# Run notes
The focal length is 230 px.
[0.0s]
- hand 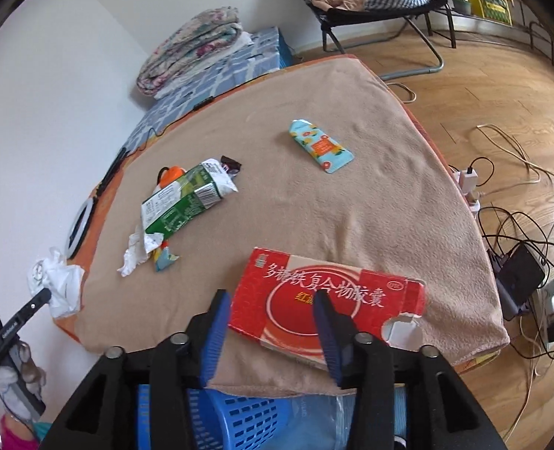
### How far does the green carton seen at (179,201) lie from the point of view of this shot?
25.1 cm

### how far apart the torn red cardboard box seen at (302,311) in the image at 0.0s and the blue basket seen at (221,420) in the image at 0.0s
19.1 cm

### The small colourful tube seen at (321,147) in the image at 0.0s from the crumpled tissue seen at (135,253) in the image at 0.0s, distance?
28.8 cm

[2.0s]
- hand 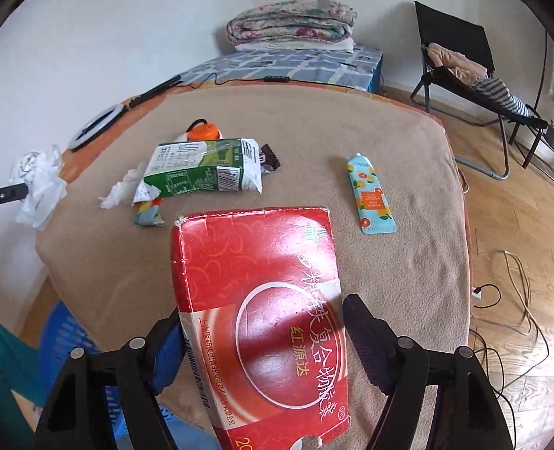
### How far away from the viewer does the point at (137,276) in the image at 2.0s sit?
19.6 cm

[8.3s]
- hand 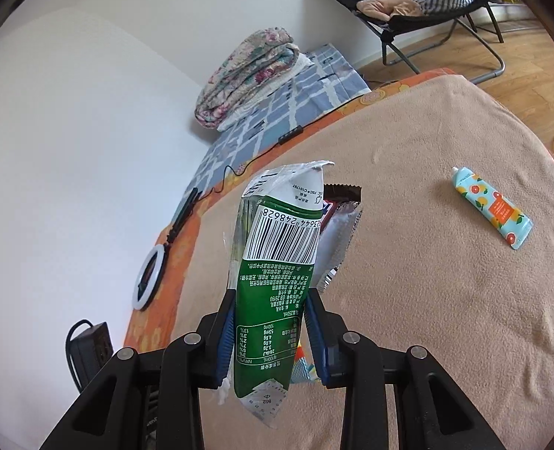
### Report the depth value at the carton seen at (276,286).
9.9 cm

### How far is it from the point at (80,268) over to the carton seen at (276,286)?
92.6 cm

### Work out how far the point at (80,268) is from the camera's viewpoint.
62.3 cm

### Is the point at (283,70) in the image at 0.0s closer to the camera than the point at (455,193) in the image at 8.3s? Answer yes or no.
no

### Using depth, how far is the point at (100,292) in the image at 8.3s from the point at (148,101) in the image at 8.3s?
113.3 cm

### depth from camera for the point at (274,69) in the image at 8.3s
100.5 cm

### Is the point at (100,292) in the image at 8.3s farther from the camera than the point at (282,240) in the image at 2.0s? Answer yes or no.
yes

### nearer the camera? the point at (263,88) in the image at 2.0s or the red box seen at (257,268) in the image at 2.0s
the red box seen at (257,268) in the image at 2.0s

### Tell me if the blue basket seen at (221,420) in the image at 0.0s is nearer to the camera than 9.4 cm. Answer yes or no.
no

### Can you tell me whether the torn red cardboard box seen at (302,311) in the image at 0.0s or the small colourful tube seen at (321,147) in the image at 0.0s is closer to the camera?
the torn red cardboard box

